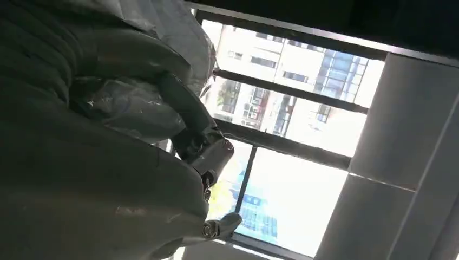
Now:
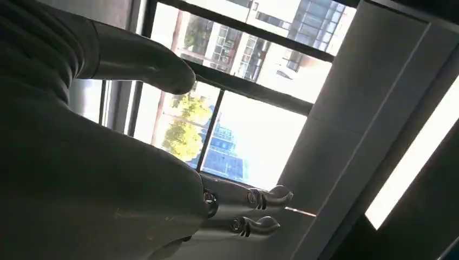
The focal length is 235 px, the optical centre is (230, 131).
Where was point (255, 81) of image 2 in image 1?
[284, 135]
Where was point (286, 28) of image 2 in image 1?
[311, 84]
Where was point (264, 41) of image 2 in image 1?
[291, 97]
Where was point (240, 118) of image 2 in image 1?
[272, 173]
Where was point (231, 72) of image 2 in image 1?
[262, 129]
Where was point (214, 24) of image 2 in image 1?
[242, 85]
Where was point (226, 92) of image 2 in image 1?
[258, 149]
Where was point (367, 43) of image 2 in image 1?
[398, 92]
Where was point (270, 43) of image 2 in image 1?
[296, 98]
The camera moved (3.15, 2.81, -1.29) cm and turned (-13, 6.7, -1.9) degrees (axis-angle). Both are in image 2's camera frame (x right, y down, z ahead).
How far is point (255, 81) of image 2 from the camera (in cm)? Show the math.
Same point in image 1: (284, 135)
Lens distortion: small
Without the rotation = (284, 135) rotated by (13, -6.7, 1.9) degrees = (257, 83)
Parallax in x = 257 − 255 = 2 px, too small to triangulate
Estimated depth ≈ 277.4 cm
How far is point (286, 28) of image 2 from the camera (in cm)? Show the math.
Same point in image 1: (311, 84)
Lens distortion: small
Without the rotation = (311, 84) rotated by (13, -6.7, 1.9) degrees = (288, 30)
Parallax in x = 288 − 286 = 2 px, too small to triangulate
Estimated depth ≈ 257.2 cm
